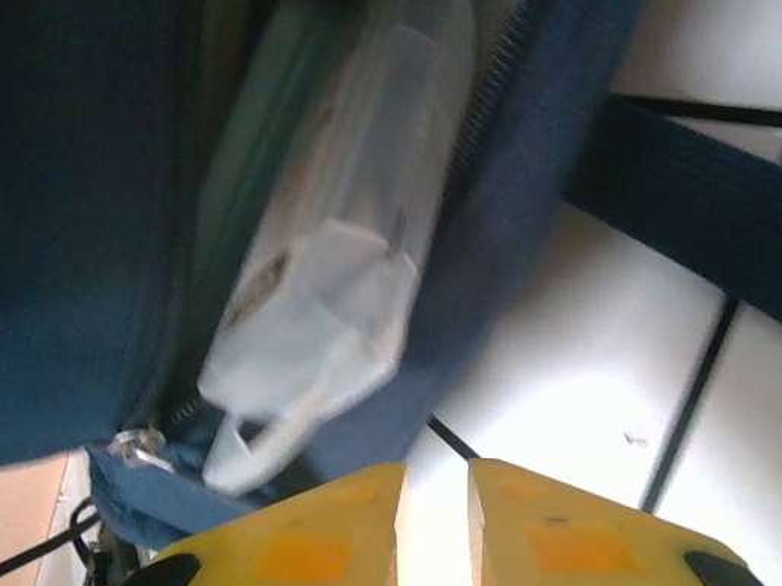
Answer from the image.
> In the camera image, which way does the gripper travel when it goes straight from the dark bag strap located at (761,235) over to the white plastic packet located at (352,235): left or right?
Left
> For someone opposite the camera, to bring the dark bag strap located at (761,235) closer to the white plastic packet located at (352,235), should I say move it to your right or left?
Right
